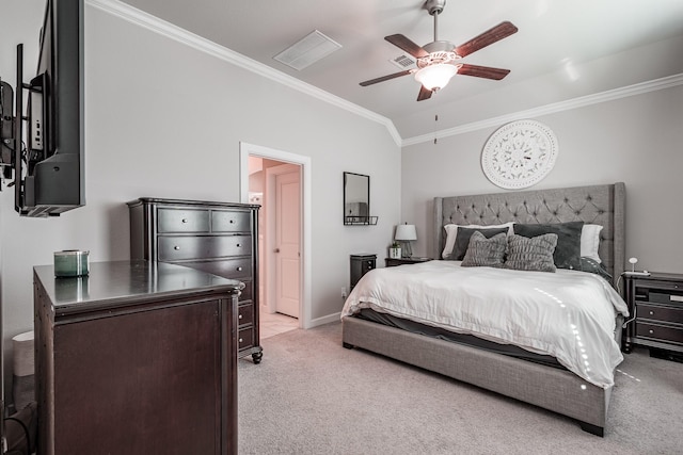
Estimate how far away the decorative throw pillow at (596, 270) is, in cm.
335.4
